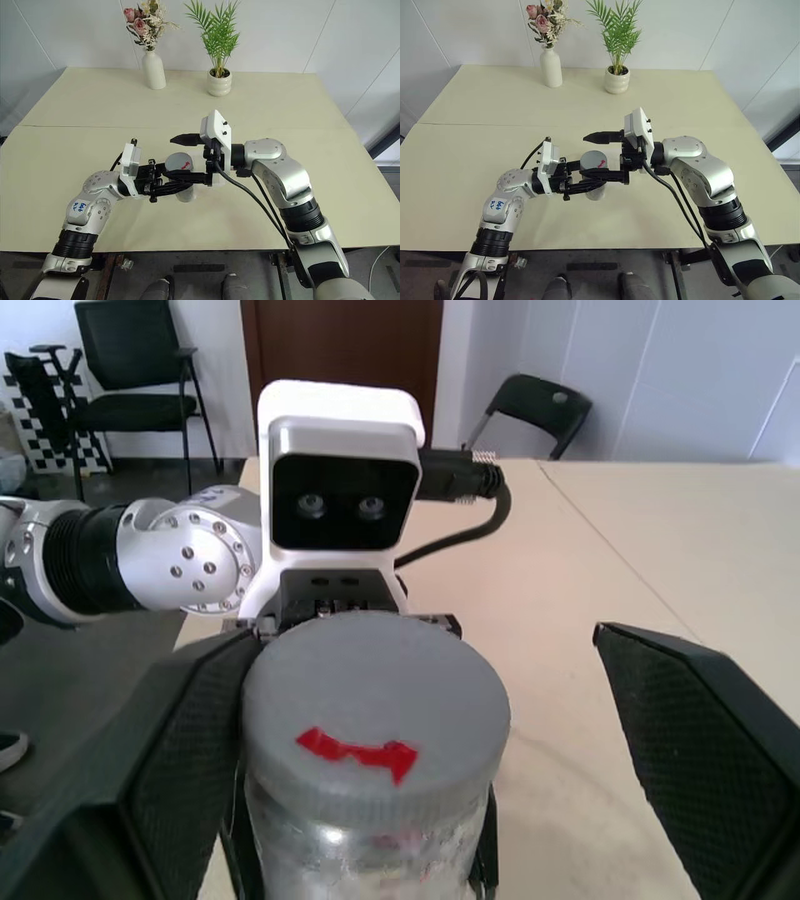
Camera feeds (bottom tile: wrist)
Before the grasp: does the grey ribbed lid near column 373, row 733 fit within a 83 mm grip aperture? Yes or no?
Yes.
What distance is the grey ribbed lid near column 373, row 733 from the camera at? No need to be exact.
3 in.
